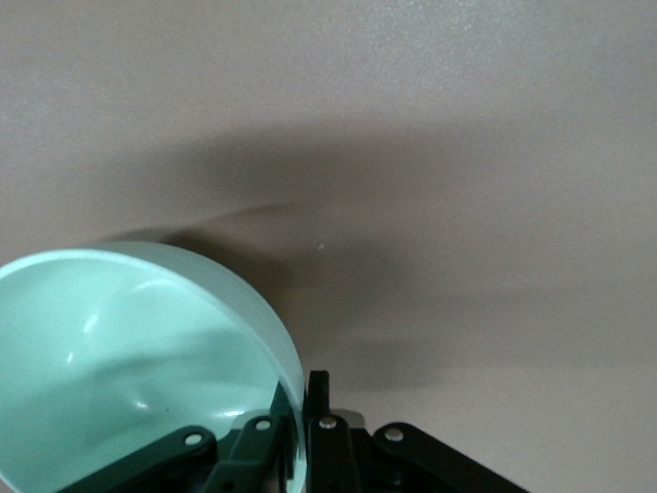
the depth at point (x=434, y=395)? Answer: 18.5 cm
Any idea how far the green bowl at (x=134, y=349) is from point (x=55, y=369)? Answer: 2.9 cm
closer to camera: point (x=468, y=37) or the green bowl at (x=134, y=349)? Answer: point (x=468, y=37)
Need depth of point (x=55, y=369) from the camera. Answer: 15.7 cm
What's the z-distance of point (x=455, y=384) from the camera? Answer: 18.2 cm
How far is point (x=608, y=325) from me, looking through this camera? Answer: 16.4 cm
